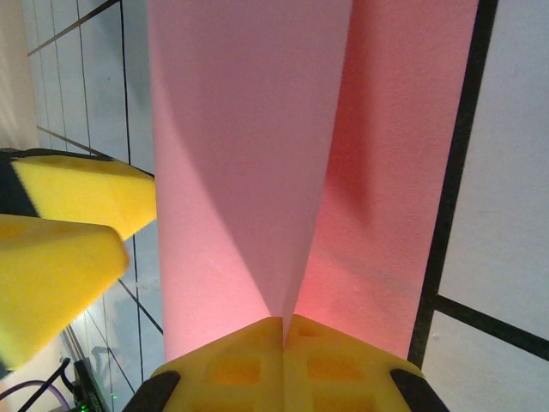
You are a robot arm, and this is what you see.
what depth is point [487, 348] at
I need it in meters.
0.071 meters

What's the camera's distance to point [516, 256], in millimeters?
64 millimeters

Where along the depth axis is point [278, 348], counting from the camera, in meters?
0.071 meters

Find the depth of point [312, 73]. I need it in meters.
0.091 meters

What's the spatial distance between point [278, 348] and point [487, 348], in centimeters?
4.4 centimeters

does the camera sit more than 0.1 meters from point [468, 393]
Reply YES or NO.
NO

